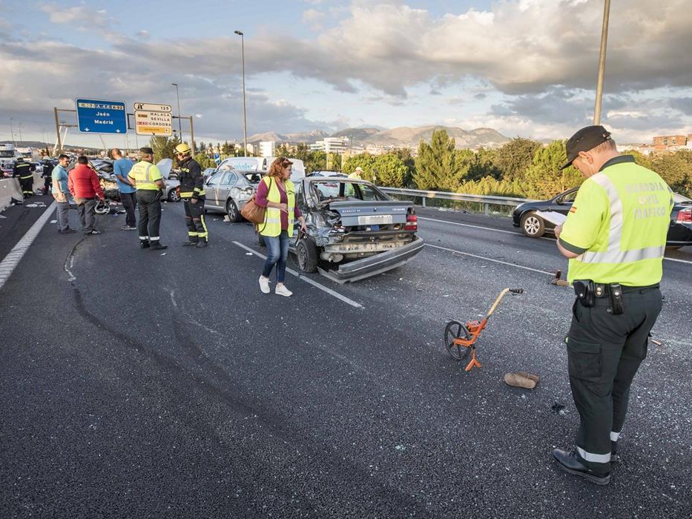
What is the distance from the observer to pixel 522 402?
136 inches

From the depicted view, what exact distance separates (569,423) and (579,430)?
57cm

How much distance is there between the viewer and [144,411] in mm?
3603

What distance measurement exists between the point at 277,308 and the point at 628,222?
4573 mm

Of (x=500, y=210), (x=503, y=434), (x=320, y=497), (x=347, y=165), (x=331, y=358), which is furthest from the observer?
(x=347, y=165)

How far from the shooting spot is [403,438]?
3070mm

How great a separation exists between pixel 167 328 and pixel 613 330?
15.1 ft

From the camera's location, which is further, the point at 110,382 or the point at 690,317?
the point at 690,317

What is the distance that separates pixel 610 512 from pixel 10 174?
137 ft

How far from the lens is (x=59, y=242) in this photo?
11.2 meters

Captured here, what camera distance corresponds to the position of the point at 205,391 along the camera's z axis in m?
3.87

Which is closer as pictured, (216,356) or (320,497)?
(320,497)

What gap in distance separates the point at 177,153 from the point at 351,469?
9.49 metres

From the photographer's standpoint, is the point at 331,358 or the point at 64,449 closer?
the point at 64,449

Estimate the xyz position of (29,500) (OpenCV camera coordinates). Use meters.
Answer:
(-1.73, 1.34, 2.71)

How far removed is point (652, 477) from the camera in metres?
2.53

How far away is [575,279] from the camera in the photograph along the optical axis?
2.46m

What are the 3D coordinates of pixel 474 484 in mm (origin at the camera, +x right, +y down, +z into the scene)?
(774, 1346, 2581)

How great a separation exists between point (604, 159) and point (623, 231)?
0.51 metres

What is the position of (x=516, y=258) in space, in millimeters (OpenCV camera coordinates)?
(3516, -21, 8771)

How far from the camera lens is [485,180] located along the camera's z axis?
2493 cm

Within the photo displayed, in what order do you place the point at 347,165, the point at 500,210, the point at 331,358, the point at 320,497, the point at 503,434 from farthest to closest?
the point at 347,165, the point at 500,210, the point at 331,358, the point at 503,434, the point at 320,497

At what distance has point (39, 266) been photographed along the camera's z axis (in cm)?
858
